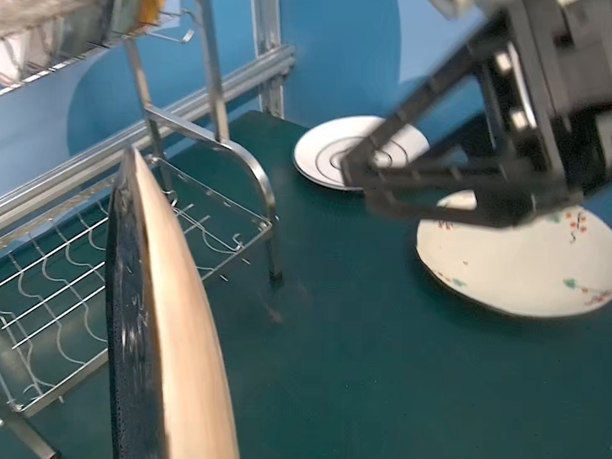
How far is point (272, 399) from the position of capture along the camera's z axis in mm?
389

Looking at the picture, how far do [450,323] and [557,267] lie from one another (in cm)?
13.1

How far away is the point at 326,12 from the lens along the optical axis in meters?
0.738

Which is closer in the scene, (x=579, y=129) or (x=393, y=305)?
(x=579, y=129)

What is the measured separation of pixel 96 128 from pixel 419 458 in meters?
0.571

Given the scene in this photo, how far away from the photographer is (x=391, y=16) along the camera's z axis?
2.237 ft

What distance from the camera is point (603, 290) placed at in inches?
18.83

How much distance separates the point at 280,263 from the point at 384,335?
13.6 cm

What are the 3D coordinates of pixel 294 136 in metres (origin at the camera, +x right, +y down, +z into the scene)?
(-0.029, -0.141, 0.739)

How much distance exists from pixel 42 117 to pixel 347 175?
525 millimetres

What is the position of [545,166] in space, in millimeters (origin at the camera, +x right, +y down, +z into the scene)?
(78, -18, 169)

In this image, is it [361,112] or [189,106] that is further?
[361,112]

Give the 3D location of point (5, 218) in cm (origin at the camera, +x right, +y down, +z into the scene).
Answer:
(-40.5, -1.6, 50.0)

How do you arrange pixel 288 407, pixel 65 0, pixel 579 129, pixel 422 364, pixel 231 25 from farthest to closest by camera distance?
pixel 231 25, pixel 422 364, pixel 288 407, pixel 65 0, pixel 579 129

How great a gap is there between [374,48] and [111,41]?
19.37 inches

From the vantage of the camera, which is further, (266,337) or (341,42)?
(341,42)

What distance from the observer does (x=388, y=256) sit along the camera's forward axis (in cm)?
52.7

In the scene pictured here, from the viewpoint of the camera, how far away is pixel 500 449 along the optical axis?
1.205ft

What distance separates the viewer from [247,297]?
1.576 ft

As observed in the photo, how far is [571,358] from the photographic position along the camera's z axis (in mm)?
434

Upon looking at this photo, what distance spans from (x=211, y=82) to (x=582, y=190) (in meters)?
0.320

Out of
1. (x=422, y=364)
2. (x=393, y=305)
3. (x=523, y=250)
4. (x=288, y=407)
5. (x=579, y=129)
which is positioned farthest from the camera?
(x=523, y=250)

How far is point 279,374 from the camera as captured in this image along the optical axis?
40.8cm
